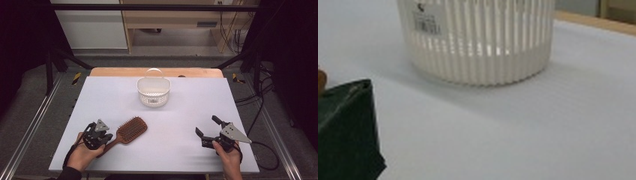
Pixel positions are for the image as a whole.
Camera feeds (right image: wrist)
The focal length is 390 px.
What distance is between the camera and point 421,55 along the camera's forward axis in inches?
13.73

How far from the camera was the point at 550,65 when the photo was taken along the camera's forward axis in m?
0.368

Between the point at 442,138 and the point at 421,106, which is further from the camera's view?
the point at 421,106

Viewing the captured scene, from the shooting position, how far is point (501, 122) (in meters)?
0.287

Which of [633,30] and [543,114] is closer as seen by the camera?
[543,114]

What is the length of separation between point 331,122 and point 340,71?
0.326 metres

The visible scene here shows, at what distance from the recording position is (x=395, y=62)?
39.4cm

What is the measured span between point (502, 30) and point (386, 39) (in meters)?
0.190

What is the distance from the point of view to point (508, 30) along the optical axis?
31.1 centimetres

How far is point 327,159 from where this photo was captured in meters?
0.074

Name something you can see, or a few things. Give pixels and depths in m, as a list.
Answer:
- basket [474, 12]: 0.299 m

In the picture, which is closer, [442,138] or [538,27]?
[442,138]

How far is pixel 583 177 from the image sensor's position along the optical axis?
0.228 metres

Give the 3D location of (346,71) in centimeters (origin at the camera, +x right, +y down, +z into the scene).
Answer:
(-12.3, -1.8, 38.3)

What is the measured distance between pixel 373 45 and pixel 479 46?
0.559 feet

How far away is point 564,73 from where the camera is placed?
351 mm

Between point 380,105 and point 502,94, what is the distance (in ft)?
0.327

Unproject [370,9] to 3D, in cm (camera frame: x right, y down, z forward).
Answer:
(-15.3, -11.7, 56.8)
